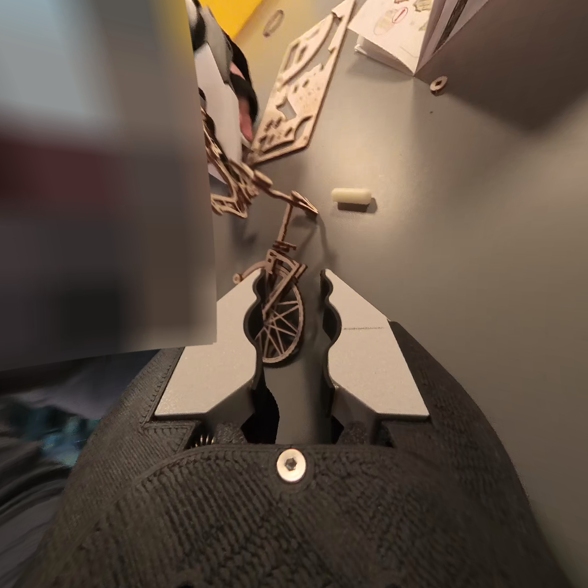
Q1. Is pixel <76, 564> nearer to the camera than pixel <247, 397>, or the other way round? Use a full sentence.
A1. In this photo, of pixel <247, 397> and pixel <76, 564>, the one closer to the camera is pixel <76, 564>.

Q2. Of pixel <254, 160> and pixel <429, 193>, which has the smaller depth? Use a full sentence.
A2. Of pixel <254, 160> and pixel <429, 193>, the lower depth value goes to pixel <429, 193>.

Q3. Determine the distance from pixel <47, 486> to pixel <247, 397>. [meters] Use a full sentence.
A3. The segment joining pixel <47, 486> and pixel <247, 397> has a length of 0.302 m.

